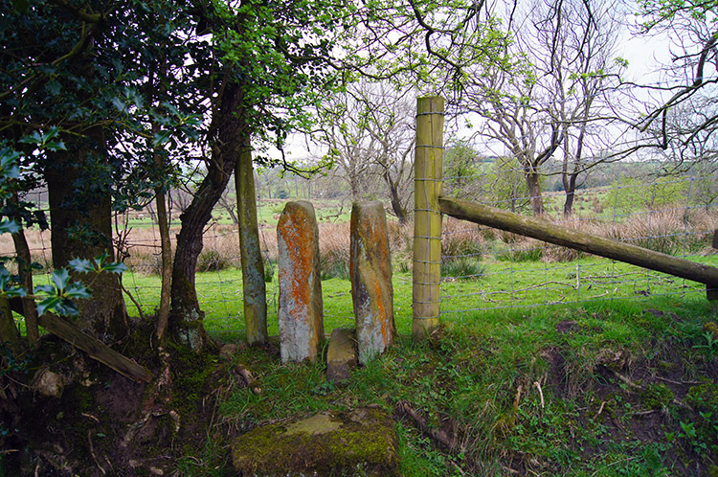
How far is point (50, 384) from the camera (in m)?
3.207
